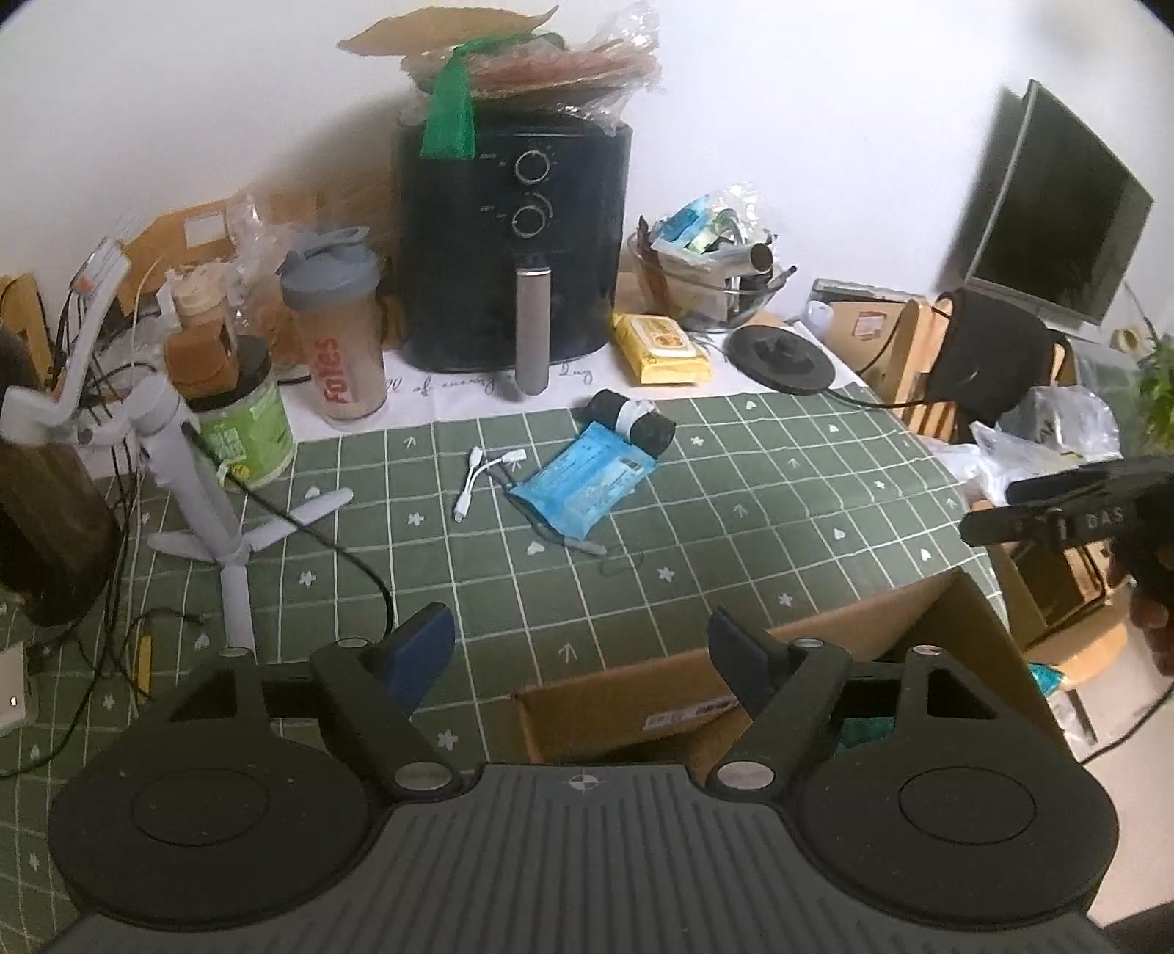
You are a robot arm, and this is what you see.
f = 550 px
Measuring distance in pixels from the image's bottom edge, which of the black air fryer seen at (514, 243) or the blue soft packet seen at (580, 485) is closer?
the blue soft packet
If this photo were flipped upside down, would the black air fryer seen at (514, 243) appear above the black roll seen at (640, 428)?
no
